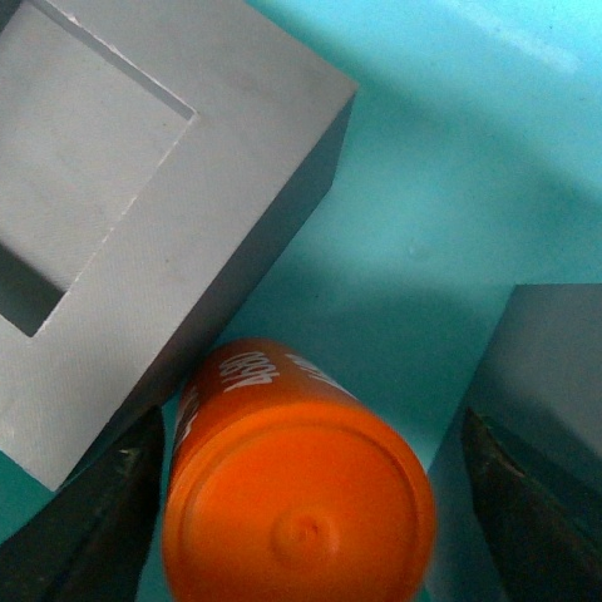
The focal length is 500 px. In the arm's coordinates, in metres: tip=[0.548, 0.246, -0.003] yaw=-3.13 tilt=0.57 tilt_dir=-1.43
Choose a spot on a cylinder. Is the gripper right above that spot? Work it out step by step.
Cylinder: at (294, 482)
Where the gripper would land: (302, 419)
Gap right in the image ≈ -0.001 m
Gap up in the image ≈ -0.004 m
Image right, in the arm's axes = (cos(yaw), sin(yaw)) = (cos(-3.13), sin(-3.13)) = (-1.000, -0.012)
Image up, in the arm's axes = (-sin(yaw), cos(yaw)) = (0.012, -1.000)
Move = gap right × image right + gap up × image up = -0.001 × (-1.000, -0.012) + (-0.004) × (0.012, -1.000) = (0.001, 0.004) m
New position = tip + move = (0.548, 0.246) + (0.001, 0.004) = (0.549, 0.250) m
Length of the move = √(0.001² + 0.004²) = 0.004 m
Lined up (within 0.02 m)? 0.004 < 0.02, so yes
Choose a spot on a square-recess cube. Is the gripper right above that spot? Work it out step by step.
Square-recess cube: at (50, 213)
Where the gripper would land: (302, 419)
Gap right in the image ≈ -0.051 m
Gap up in the image ≈ 0.041 m
Image right, in the arm's axes = (cos(yaw), sin(yaw)) = (cos(-3.13), sin(-3.13)) = (-1.000, -0.012)
Image up, in the arm's axes = (-sin(yaw), cos(yaw)) = (0.012, -1.000)
Move = gap right × image right + gap up × image up = -0.051 × (-1.000, -0.012) + 0.041 × (0.012, -1.000) = (0.051, -0.040) m
New position = tip + move = (0.548, 0.246) + (0.051, -0.040) = (0.599, 0.206) m
Length of the move = √(0.051² + (-0.040)²) = 0.065 m
Lined up (within 0.02 m)? 0.065 ≥ 0.02, so no
